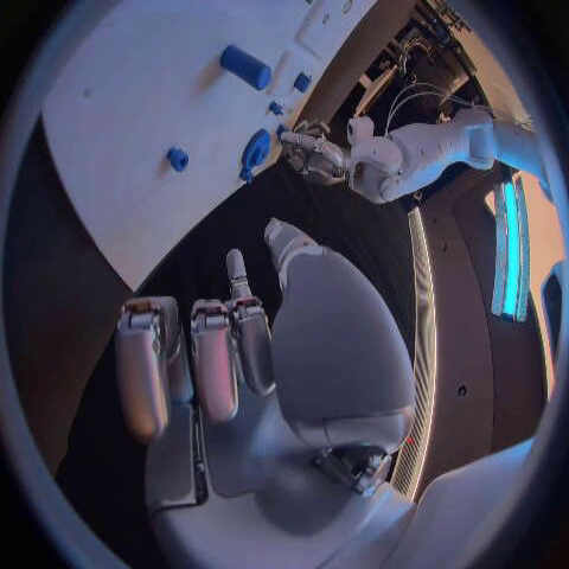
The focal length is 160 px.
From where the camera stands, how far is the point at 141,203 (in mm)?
97

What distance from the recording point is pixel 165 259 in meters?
0.203

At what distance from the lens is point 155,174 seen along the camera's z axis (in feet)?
0.308

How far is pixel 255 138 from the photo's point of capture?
0.201 m

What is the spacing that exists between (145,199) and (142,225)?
0.030 meters

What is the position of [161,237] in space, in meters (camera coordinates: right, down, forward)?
(-0.146, -0.047, 0.164)

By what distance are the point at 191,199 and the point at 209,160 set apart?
0.156 ft

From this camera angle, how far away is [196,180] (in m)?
0.160

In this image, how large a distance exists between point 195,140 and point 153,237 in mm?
99

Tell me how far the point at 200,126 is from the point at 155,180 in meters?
0.054

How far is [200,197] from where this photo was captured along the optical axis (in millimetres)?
196

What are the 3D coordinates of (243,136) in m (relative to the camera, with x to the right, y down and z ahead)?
(-0.050, -0.163, 0.182)

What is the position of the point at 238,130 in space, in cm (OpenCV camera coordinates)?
(-5.1, -15.5, 16.2)

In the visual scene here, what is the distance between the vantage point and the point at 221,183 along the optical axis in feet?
0.724

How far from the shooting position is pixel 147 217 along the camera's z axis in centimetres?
11.8

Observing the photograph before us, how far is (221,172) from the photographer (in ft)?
0.655
